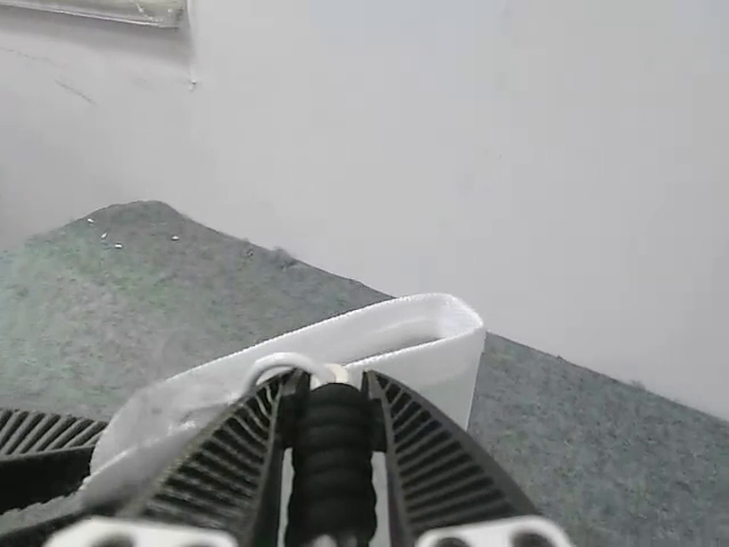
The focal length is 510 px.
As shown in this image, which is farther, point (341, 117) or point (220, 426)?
point (341, 117)

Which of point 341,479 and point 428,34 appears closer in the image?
point 341,479

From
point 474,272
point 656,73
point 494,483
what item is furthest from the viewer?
point 474,272

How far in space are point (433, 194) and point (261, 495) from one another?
0.458 m

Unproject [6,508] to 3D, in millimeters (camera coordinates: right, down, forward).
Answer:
(-103, 65, 141)

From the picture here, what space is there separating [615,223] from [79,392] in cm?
50.2

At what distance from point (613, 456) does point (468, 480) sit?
40.0 centimetres

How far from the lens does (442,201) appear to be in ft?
1.713

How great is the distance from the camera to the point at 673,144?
0.405 m

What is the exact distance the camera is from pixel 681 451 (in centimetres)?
43.4

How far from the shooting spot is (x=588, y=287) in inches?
19.51

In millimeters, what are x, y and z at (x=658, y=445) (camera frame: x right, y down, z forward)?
(242, 145, 438)

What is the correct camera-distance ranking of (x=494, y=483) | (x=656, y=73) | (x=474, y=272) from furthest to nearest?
(x=474, y=272) → (x=656, y=73) → (x=494, y=483)

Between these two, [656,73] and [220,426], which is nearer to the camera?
[220,426]

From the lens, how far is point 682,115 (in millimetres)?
393

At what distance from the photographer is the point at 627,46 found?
15.28 inches

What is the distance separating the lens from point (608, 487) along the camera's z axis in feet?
1.325

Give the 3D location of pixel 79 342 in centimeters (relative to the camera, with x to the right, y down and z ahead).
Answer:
(-29.7, 6.9, 51.9)

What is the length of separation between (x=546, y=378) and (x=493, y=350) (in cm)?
5.9

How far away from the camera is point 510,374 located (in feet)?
1.653

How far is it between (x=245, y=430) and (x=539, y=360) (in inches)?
18.26

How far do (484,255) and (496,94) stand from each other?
16.0 centimetres

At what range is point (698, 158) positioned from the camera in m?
0.401
